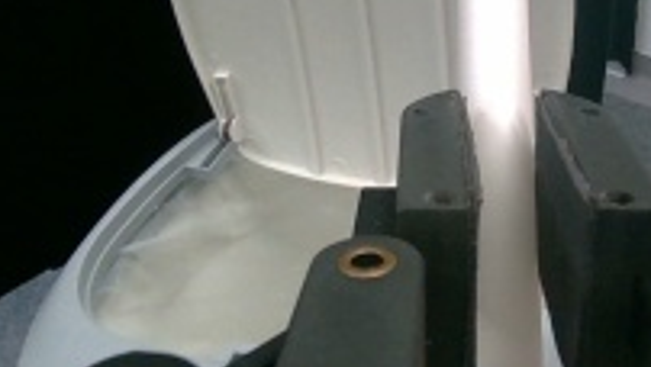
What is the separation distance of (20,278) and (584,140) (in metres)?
1.452

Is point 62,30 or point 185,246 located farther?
point 62,30

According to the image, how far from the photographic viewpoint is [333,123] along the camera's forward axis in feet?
1.040

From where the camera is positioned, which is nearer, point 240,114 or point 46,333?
point 46,333

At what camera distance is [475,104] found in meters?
0.103

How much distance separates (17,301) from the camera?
4.869 feet

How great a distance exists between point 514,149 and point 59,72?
127.0 cm

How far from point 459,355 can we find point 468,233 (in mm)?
15

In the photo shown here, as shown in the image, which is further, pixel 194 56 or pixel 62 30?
pixel 62 30

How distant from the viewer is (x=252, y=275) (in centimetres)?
32.7

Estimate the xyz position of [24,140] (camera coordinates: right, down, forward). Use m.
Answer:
(-0.504, -0.079, 1.286)

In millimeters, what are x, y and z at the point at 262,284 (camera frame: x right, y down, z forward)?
(-26, 44, 326)

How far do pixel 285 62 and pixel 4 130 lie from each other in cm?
108.2

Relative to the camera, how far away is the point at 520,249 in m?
0.091

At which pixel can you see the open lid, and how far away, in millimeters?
(356, 1), 276 millimeters

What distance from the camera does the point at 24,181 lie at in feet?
4.336

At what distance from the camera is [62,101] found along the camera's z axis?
128.9cm

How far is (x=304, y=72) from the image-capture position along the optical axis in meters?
0.307
